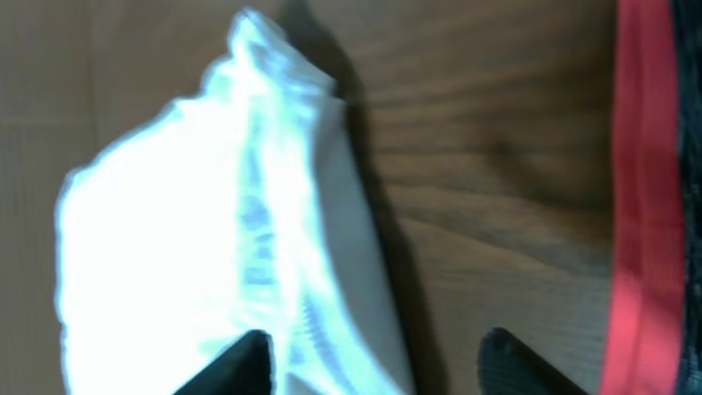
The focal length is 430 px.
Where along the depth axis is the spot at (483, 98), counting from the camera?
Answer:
14.7 centimeters or so.
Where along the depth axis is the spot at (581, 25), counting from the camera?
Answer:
12.2 centimeters or so.
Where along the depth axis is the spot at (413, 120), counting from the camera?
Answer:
17.1 centimeters or so.
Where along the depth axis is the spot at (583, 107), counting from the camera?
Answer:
12.2 centimeters or so.
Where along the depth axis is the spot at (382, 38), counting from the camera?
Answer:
18.3 centimeters or so.
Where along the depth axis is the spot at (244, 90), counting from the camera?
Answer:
19.4 centimeters or so.
